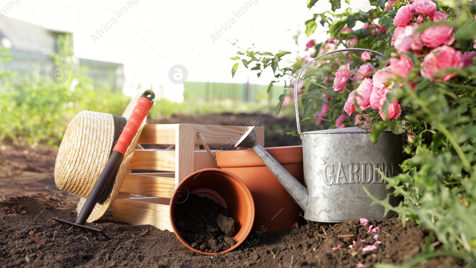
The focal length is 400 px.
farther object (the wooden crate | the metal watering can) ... the wooden crate
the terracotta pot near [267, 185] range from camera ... 84.9 centimeters
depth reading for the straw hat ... 95.1 centimeters
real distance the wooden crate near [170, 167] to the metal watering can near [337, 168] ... 38.7 centimeters
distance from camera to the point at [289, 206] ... 87.0 centimeters
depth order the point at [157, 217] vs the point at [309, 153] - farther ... the point at [157, 217]
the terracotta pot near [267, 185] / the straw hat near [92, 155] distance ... 42.3 centimeters
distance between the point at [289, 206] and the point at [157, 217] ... 31.1 centimeters
